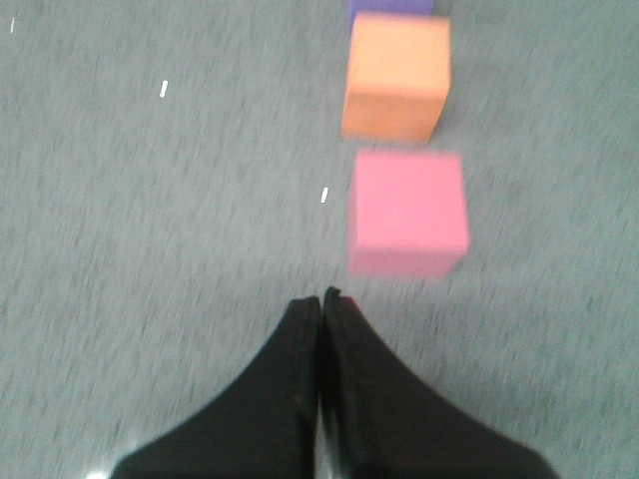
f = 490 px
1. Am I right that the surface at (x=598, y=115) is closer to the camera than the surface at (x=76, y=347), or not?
No
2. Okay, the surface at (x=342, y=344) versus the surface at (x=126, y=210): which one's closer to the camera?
surface at (x=342, y=344)
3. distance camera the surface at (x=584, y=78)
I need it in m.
0.371
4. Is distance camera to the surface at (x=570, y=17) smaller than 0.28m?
No
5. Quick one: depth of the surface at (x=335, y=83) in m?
0.367
